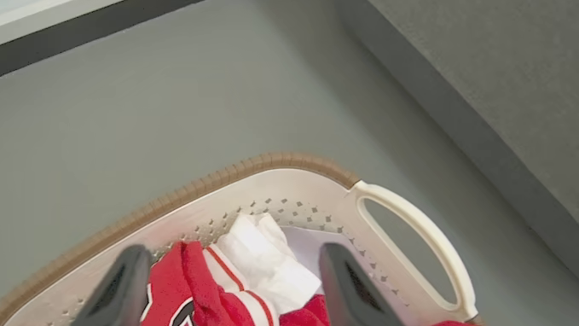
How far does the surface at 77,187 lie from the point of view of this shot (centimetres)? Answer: 42.4
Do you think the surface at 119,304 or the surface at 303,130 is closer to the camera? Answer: surface at 119,304
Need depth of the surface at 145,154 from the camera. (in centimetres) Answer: 46.2
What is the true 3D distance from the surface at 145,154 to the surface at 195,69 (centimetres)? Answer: 13.8
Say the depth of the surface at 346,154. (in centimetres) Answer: 51.5
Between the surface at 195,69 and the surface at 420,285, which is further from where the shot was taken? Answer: surface at 195,69
